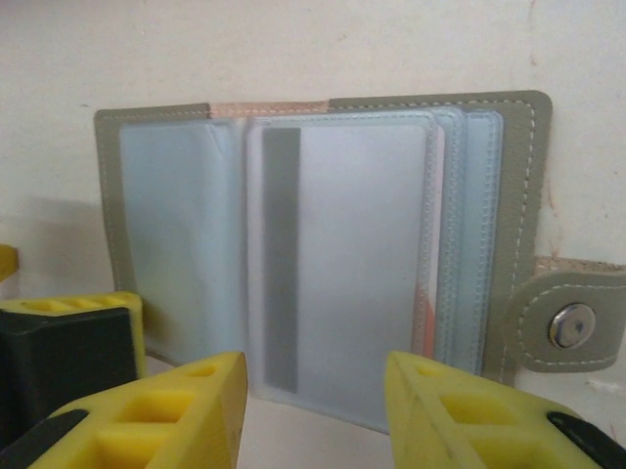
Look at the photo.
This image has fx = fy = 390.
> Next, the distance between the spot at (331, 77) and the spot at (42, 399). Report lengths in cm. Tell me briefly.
Approximately 12.4 cm.
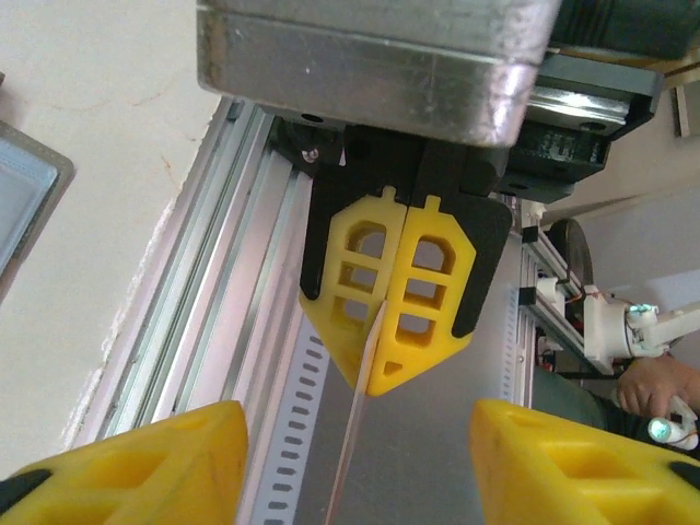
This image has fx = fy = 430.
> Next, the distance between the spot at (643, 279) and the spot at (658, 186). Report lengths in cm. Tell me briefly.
Approximately 44.8 cm.
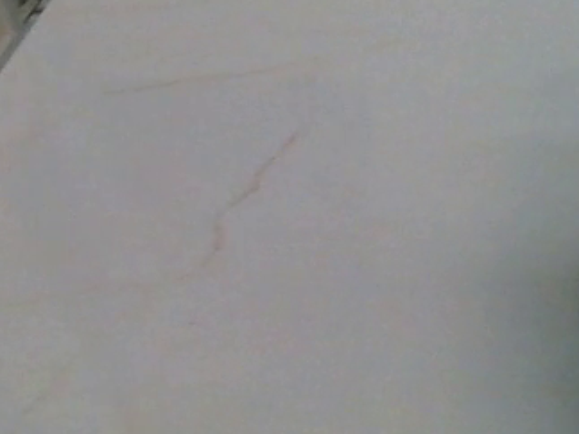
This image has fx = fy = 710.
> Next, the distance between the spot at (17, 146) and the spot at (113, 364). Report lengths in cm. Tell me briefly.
Approximately 17.2 cm.
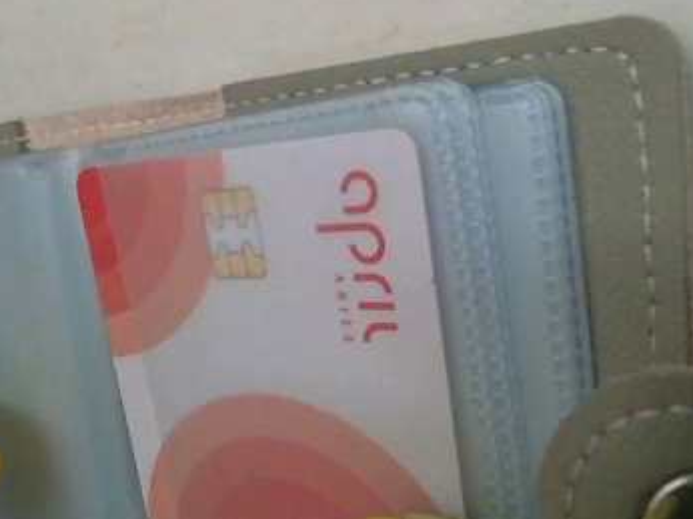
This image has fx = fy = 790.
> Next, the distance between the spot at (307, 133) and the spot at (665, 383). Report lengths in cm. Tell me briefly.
Approximately 4.9 cm.
